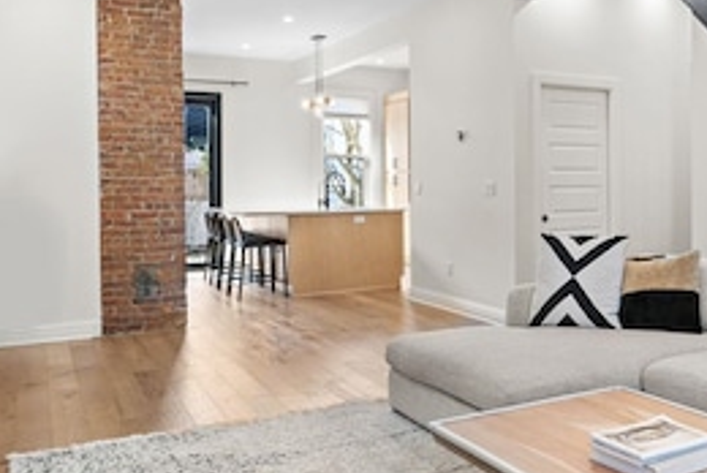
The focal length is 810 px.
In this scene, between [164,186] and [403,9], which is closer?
[164,186]

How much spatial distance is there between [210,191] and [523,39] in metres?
6.09

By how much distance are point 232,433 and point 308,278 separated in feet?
14.1

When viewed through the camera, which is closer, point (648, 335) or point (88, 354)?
point (648, 335)

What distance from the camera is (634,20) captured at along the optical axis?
6656mm

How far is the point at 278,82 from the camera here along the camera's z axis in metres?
11.3

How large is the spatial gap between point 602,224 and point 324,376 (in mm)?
3053

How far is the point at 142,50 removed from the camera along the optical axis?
6482 mm

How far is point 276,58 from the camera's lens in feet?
36.6

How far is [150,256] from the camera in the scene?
6554 millimetres

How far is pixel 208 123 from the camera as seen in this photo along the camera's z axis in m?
11.2

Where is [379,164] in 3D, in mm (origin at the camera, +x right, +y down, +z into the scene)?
(419, -1020, 11466)

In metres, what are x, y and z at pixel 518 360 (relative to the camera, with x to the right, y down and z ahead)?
(0.67, 0.50, 3.22)

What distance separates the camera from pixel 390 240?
845 centimetres

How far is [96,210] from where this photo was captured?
6426 millimetres

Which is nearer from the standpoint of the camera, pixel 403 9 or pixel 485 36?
pixel 485 36

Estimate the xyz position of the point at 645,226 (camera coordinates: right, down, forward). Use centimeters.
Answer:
(260, -8, 683)

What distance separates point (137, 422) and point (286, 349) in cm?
156

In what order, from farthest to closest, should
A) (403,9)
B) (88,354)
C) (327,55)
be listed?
(327,55) > (403,9) > (88,354)

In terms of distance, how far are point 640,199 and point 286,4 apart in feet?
12.4

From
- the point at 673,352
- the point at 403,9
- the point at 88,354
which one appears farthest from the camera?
the point at 403,9

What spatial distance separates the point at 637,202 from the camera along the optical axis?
6760 millimetres

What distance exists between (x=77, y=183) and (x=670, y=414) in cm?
497
